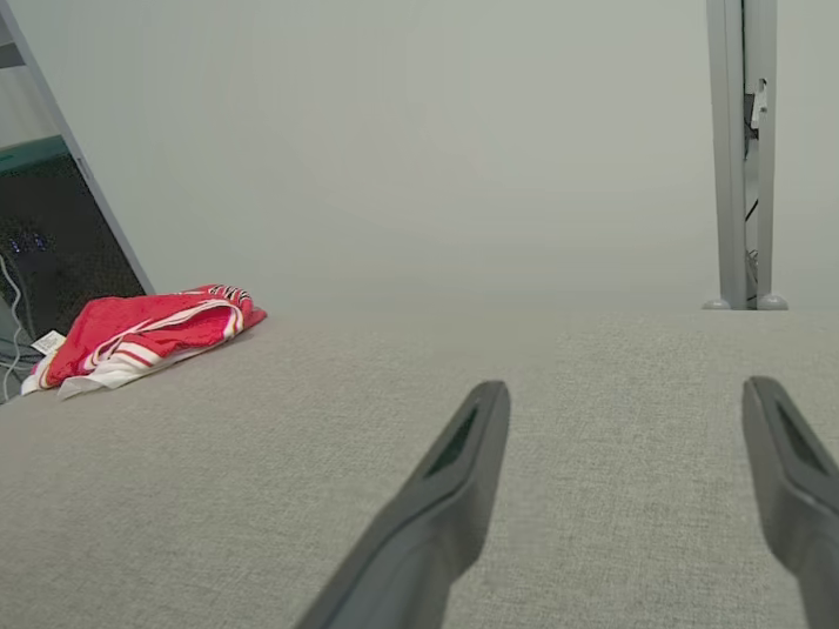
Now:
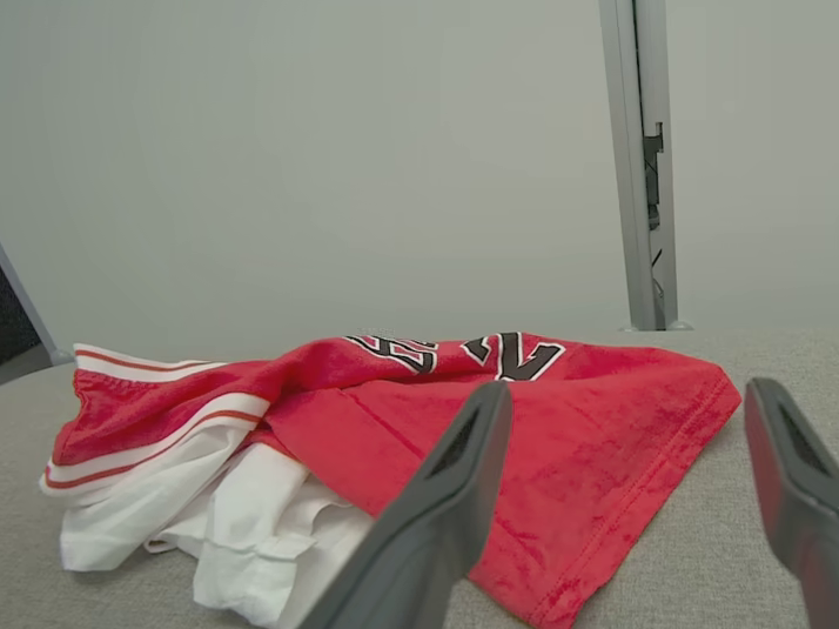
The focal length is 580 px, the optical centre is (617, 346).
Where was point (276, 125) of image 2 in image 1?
[364, 87]
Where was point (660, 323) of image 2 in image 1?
[751, 295]
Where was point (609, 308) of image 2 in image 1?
[697, 275]
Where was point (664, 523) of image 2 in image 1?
hidden
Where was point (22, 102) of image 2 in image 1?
[124, 67]
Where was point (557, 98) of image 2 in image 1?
[652, 53]
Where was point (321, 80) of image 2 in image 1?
[408, 39]
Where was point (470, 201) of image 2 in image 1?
[557, 165]
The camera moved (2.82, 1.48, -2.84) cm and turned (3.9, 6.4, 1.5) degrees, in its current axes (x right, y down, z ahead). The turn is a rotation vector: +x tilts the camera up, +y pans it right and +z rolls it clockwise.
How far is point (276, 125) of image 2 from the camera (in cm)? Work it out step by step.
Match in image 1: (364, 87)
Lens distortion: small
With the camera's turn undone = (364, 87) rotated by (-3.9, -6.4, -1.5) degrees = (285, 127)
Parallax in x = 285 - 276 = 9 px, too small to triangulate
Depth ≈ 73.6 cm
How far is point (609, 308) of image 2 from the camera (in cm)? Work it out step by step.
Match in image 1: (697, 275)
Lens distortion: small
With the camera's turn undone = (697, 275) rotated by (-3.9, -6.4, -1.5) degrees = (630, 314)
Parallax in x = 630 - 609 = 21 px
Pixels from centre = 630 - 617 = 13 px
Depth = (focal length × move right - pixels from centre × move ahead) / parallax = (580 × 2.82 - 13 × (-2.84)) / 21 = (1635.6 - (-36.92)) / 21 = 1672.52 / 21 = 79.6 cm
